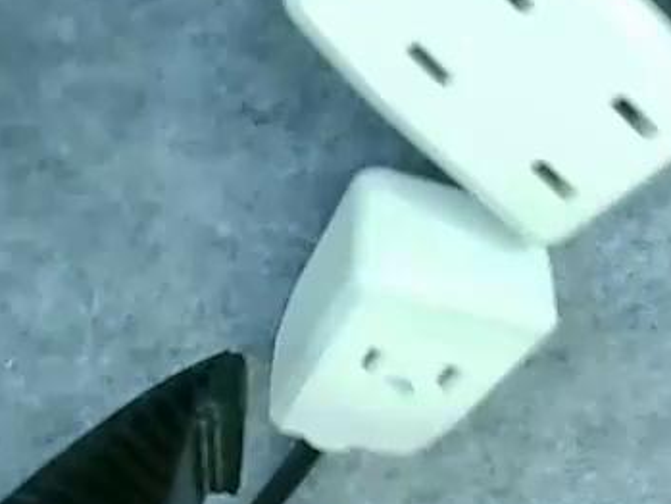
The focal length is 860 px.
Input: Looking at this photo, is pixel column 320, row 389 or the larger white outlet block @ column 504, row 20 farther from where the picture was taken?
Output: pixel column 320, row 389
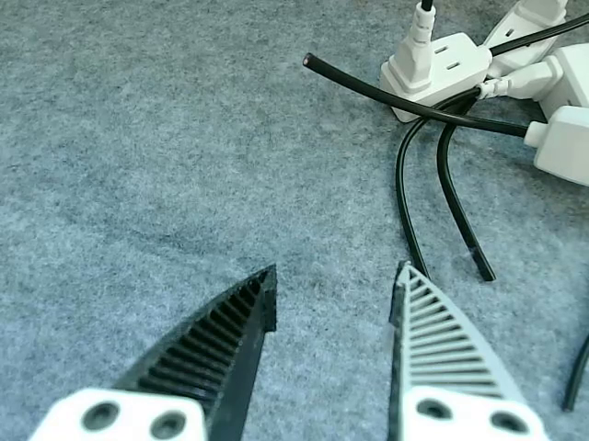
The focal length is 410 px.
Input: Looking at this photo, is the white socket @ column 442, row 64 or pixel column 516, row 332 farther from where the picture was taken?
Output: the white socket @ column 442, row 64
